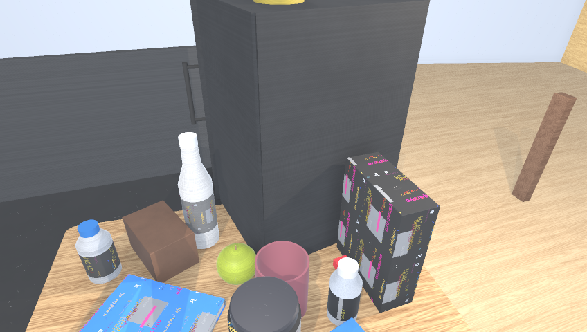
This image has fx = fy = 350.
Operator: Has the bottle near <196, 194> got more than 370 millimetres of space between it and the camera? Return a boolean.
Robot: true
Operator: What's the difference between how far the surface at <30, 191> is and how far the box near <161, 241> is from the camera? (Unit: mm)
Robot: 339 millimetres
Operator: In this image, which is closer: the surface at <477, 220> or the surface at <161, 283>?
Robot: the surface at <161, 283>
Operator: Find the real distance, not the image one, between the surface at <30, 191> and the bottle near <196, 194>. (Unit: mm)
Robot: 618 millimetres
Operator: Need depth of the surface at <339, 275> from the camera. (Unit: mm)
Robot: 516 millimetres
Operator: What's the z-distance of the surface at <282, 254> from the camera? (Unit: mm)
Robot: 579 millimetres
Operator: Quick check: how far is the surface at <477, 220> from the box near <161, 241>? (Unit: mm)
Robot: 1558 millimetres
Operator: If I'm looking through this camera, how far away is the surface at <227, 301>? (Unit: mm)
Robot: 590 millimetres
